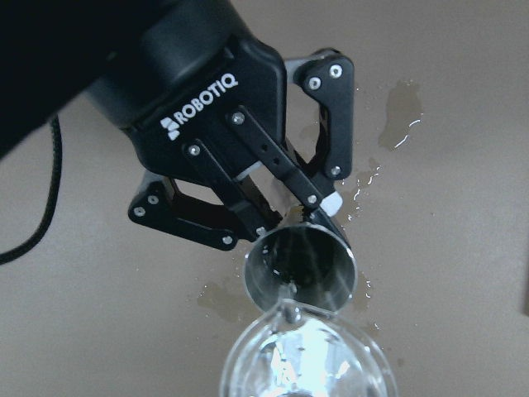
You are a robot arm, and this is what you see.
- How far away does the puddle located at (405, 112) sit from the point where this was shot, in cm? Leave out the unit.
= 34.4
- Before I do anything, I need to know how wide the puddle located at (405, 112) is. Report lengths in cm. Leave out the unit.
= 3.2
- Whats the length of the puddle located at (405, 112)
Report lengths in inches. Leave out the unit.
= 2.4
